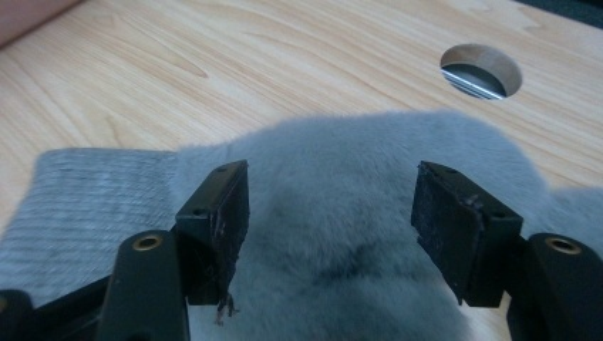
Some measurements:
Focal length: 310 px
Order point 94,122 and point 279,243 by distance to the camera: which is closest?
point 279,243

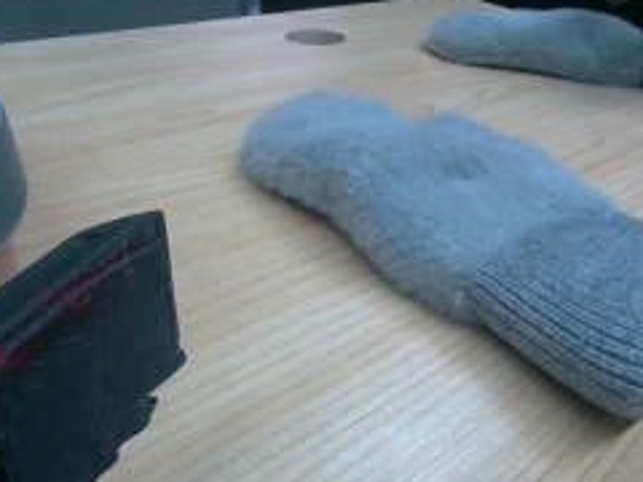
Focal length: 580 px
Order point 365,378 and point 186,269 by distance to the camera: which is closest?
point 365,378

